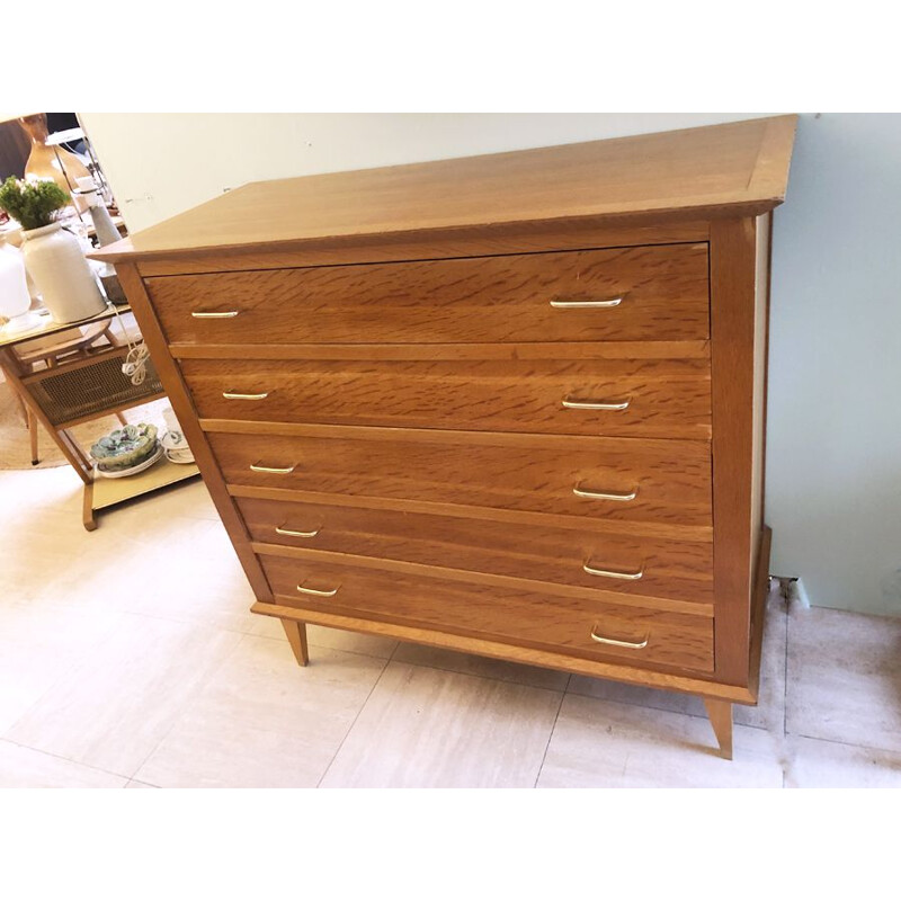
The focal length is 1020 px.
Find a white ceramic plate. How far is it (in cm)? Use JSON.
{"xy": [133, 469], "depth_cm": 295.9}
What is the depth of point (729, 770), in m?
1.89
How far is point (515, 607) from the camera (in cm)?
189.9
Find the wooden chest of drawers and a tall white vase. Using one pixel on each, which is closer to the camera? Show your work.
Wooden chest of drawers: at (490, 399), depth ≈ 171.0 cm
Tall white vase: at (62, 273), depth ≈ 260.9 cm
Comparison: 171.0 < 260.9
Closer to the camera: wooden chest of drawers
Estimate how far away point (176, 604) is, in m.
2.48
